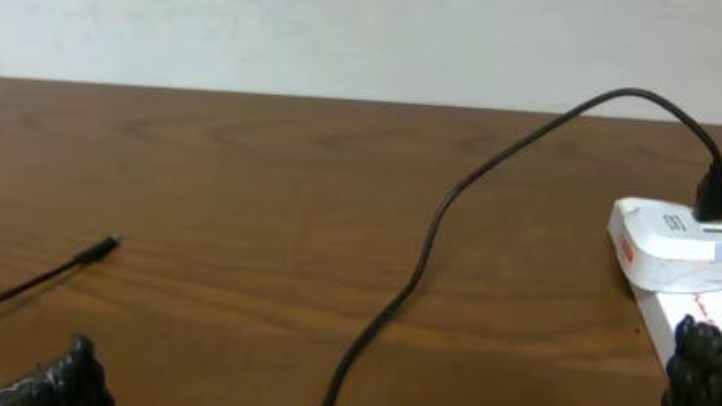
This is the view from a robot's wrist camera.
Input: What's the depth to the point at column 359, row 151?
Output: 52.4 cm
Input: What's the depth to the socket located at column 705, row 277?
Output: 31.0 cm
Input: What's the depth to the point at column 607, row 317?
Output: 34.1 cm
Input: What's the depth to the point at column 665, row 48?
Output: 55.0 cm
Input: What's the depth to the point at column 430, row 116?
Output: 59.3 cm
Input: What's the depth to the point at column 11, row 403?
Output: 7.8 cm
